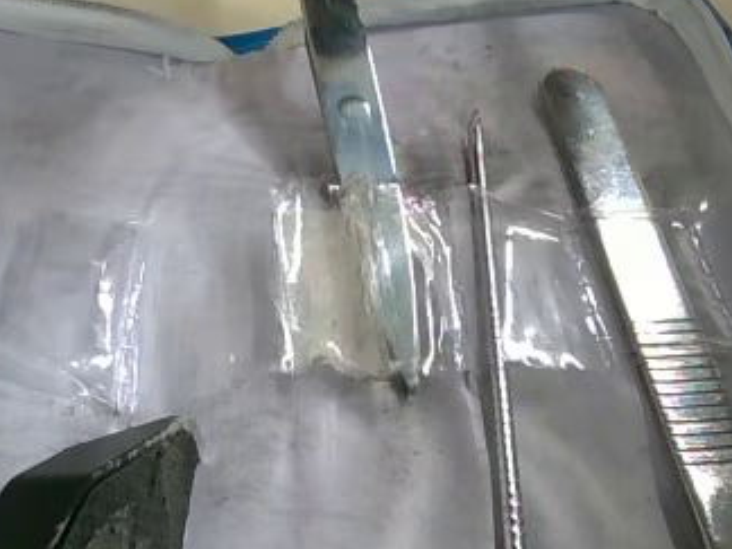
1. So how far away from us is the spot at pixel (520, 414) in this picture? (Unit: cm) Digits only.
10.5
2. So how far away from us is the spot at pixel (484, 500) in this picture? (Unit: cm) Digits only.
9.8
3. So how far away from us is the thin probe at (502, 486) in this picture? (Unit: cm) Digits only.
9.9
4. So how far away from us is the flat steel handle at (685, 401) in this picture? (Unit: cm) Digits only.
10.3
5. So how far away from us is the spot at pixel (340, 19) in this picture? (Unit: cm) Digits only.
14.6
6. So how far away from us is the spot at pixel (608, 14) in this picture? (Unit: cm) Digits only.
16.9
